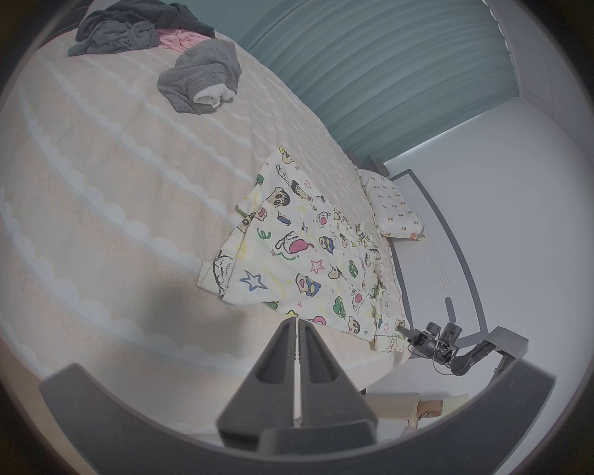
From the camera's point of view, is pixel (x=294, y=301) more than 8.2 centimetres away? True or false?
True
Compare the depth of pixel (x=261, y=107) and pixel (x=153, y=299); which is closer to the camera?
pixel (x=153, y=299)
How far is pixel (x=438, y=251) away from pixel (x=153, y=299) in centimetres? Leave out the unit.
129.1
